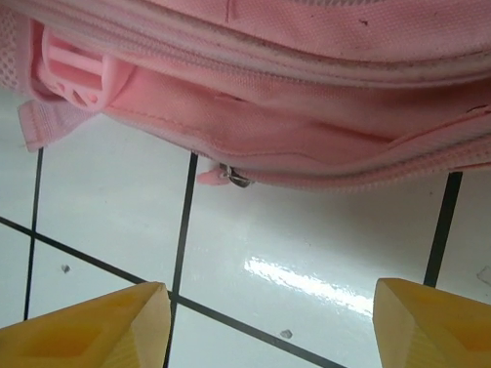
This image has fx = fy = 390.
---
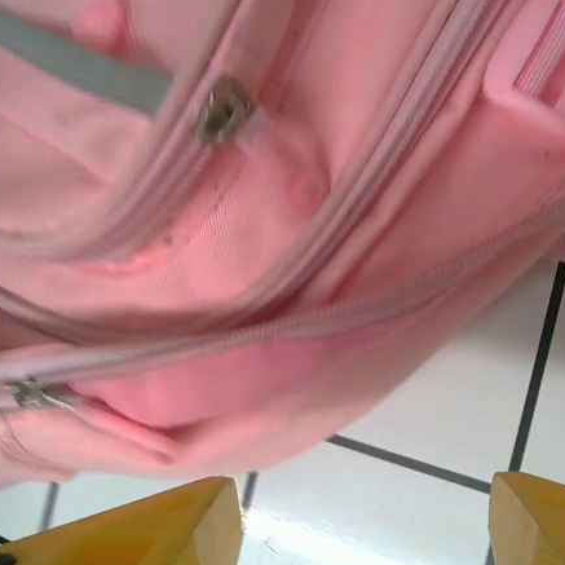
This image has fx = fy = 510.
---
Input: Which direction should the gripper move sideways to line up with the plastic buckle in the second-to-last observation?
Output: left
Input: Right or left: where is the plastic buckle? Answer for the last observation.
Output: right
